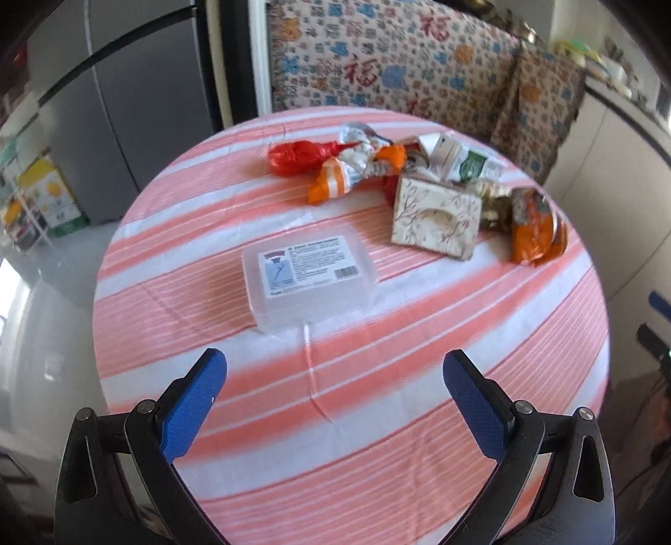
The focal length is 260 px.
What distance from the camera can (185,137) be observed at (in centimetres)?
65.4

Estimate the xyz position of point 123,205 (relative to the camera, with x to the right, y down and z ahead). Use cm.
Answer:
(-86.0, -27.9, 76.0)

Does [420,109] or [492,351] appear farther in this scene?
[420,109]

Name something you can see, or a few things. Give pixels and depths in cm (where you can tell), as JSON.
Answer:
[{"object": "red wrapper", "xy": [294, 157], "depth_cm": 23.8}, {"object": "crushed floral carton", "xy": [436, 218], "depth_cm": 19.4}, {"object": "clear plastic box", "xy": [308, 279]}, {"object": "can", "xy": [537, 235], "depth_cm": 18.3}, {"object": "milk carton", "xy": [466, 162], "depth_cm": 22.1}, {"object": "pink-striped cloth", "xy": [378, 419], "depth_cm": 13.3}]

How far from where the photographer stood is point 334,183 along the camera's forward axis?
0.207 metres

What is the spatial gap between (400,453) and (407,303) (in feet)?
0.340

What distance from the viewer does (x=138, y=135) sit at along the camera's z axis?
57.2cm

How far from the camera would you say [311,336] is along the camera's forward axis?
0.161 metres

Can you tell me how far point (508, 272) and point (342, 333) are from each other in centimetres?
17.2

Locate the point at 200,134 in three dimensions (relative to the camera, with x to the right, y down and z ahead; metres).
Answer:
(-0.437, -0.454, 0.668)

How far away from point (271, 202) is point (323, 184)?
0.056m

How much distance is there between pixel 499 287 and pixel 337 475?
19.5cm

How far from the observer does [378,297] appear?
0.592ft

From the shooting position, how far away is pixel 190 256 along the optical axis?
191 millimetres

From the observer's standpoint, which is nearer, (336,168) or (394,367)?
(394,367)

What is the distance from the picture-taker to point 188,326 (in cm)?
15.7

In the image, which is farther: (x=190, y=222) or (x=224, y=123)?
(x=224, y=123)

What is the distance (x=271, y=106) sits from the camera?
27.05 inches
